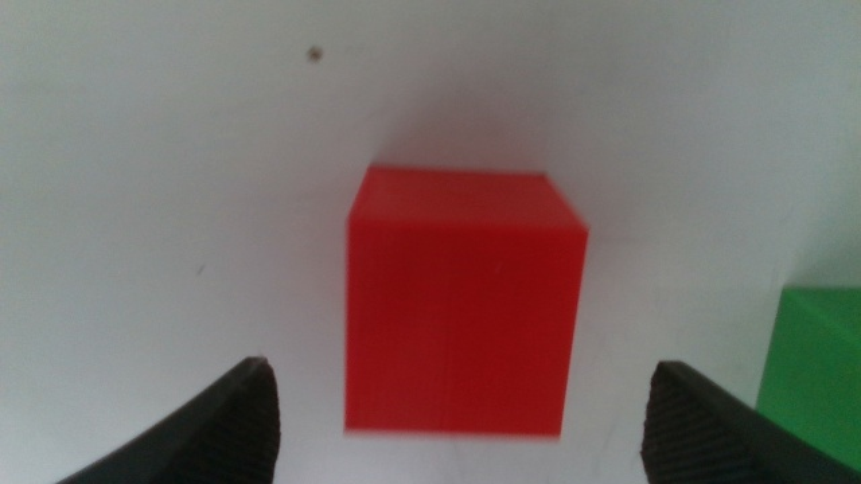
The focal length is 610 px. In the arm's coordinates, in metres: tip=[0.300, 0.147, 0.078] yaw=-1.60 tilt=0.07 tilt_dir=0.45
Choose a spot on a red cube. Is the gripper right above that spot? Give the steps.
Red cube: pixel (462, 316)
Where the gripper would land: (462, 357)
Error right in the image ≈ -0.001 m
Error up in the image ≈ 0.010 m
Image right, in the arm's axes = (cos(yaw), sin(yaw)) = (cos(-1.60), sin(-1.60)) = (-0.029, -1.000)
Image up, in the arm's axes = (-sin(yaw), cos(yaw)) = (1.000, -0.029)
Move = error right × image right + error up × image up = -0.001 × (-0.029, -1.000) + 0.010 × (1.000, -0.029) = (0.010, 0.001) m
New position = tip + move = (0.300, 0.147) + (0.010, 0.001) = (0.310, 0.148) m
Distance to move = √(0.010² + 0.001²) = 0.010 m
Lined up (within 0.02 m)? 0.010 < 0.02, so yes
